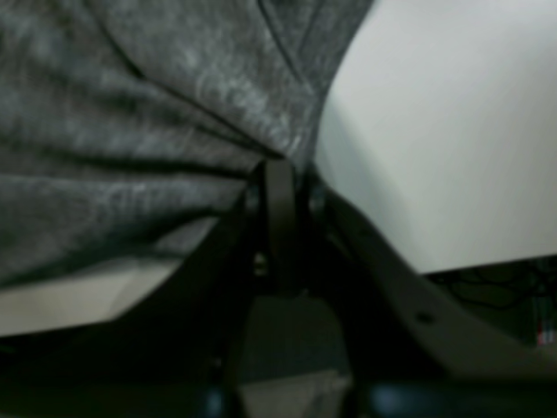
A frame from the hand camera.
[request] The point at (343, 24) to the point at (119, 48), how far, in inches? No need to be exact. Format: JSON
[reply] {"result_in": 4}
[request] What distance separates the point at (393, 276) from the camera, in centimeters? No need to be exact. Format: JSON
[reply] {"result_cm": 7}
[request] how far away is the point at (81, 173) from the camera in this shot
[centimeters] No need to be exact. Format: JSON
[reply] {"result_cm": 13}
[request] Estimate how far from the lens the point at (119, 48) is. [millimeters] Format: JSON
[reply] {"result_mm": 123}
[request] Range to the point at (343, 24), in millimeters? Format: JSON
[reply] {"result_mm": 133}
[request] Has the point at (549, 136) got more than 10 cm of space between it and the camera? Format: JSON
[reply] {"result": true}
